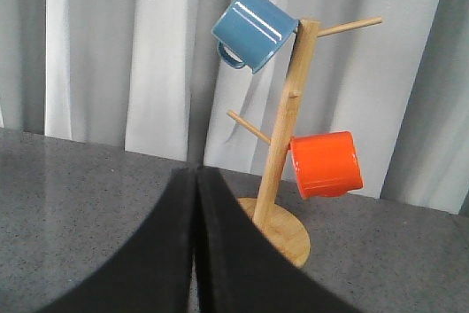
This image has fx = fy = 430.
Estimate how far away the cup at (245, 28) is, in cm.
44.3
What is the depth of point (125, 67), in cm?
70.5
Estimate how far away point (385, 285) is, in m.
0.524
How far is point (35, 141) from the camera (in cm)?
70.7
